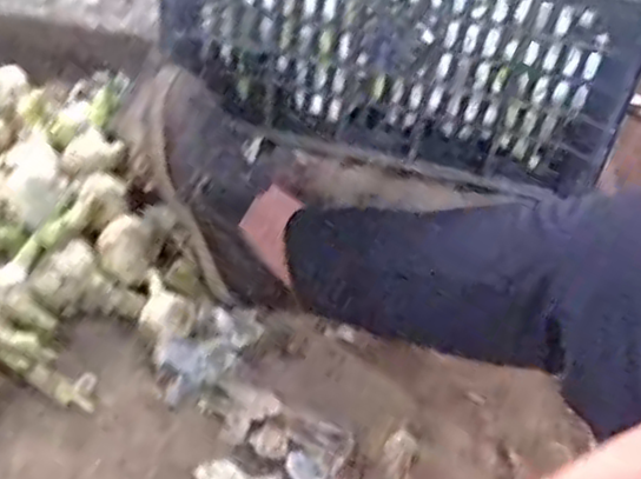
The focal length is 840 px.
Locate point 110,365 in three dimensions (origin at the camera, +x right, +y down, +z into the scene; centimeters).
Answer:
(-18.0, 10.7, 74.1)

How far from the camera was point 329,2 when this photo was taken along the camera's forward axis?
70.4cm

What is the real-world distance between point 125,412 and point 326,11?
37.8 cm

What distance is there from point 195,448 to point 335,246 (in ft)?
0.692

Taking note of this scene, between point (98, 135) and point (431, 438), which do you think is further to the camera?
point (98, 135)

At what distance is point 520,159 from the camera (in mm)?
776

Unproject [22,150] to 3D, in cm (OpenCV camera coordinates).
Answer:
(-28.2, -8.6, 81.3)

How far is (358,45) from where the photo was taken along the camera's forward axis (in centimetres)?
73.2

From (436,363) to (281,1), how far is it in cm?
34.6

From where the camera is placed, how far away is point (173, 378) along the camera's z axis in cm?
73.1

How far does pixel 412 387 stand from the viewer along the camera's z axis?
0.739 metres

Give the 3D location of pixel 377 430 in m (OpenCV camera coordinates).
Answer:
(0.048, 0.158, 0.707)

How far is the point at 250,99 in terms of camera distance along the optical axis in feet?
2.566

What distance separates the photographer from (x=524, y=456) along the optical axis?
710 mm

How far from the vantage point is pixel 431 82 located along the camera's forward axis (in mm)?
743

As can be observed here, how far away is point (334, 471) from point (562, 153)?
34.9 centimetres

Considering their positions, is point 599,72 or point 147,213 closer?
point 599,72

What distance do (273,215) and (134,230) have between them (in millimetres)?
134

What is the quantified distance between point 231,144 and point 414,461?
12.07 inches

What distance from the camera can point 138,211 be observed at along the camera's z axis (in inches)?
32.22
